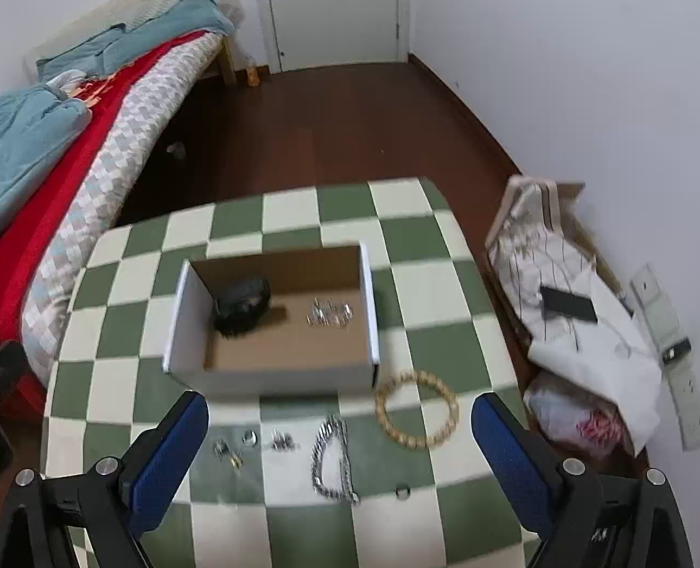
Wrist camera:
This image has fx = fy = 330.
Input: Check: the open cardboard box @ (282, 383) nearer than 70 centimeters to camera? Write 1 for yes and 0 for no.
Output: 1
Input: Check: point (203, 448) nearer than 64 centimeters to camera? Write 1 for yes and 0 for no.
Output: 1
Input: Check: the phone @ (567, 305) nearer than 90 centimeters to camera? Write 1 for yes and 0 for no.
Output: 1
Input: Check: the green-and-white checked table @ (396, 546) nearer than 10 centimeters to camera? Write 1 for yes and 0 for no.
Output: 0
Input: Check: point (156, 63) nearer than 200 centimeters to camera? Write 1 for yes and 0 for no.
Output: 1
